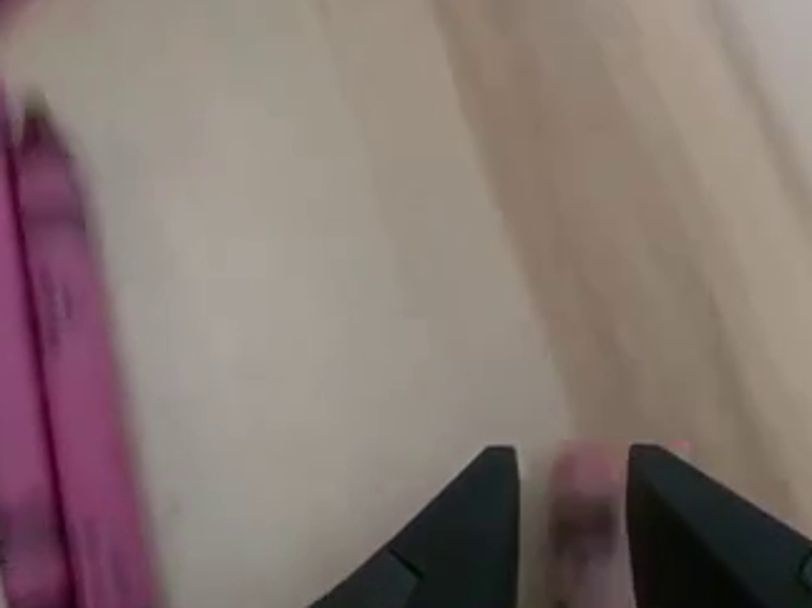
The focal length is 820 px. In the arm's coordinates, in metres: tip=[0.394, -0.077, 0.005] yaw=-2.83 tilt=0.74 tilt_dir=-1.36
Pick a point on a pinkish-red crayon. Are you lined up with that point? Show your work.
Pinkish-red crayon: at (584, 506)
Going straight down, the gripper lands at: (571, 486)
Gap right in the image ≈ 0.002 m
Gap up in the image ≈ -0.003 m
Image right, in the arm's axes = (cos(yaw), sin(yaw)) = (cos(-2.83), sin(-2.83)) = (-0.952, -0.307)
Image up, in the arm's axes = (-sin(yaw), cos(yaw)) = (0.307, -0.952)
Move = gap right × image right + gap up × image up = 0.002 × (-0.952, -0.307) + (-0.003) × (0.307, -0.952) = (-0.003, 0.002) m
New position = tip + move = (0.394, -0.077) + (-0.003, 0.002) = (0.391, -0.075) m
Length of the move = √((-0.003)² + 0.002²) = 0.004 m
Lined up (within 0.02 m)? 0.004 < 0.02, so yes
